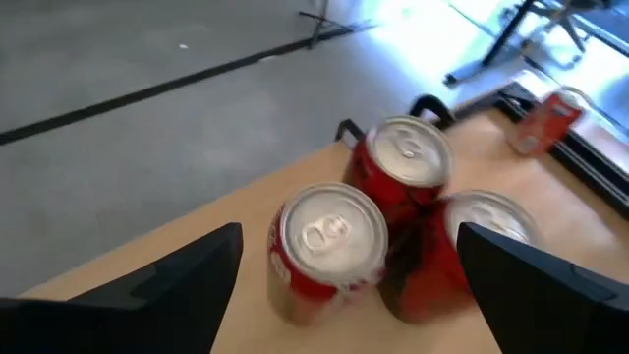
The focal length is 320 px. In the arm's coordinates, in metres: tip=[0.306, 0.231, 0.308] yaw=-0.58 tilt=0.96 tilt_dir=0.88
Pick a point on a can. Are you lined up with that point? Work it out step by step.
Can: pixel (328, 239)
Spot straight below the gripper: (319, 284)
Error right in the picture ≈ 0.003 m
Error up in the picture ≈ 0.020 m
Picture right, in the arm's axes = (cos(yaw), sin(yaw)) = (cos(-0.58), sin(-0.58)) = (0.836, -0.548)
Picture up, in the arm's axes = (-sin(yaw), cos(yaw)) = (0.548, 0.836)
Move = error right · picture right + error up · picture up = 0.003 · (0.836, -0.548) + 0.020 · (0.548, 0.836) = (0.013, 0.015) m
Goal = tip + move = (0.306, 0.231) + (0.013, 0.015) = (0.319, 0.246) m
Length of the move = √(0.013² + 0.015²) = 0.01985 m
Lined up (within 0.02 m)? 0.01985 < 0.02, so yes
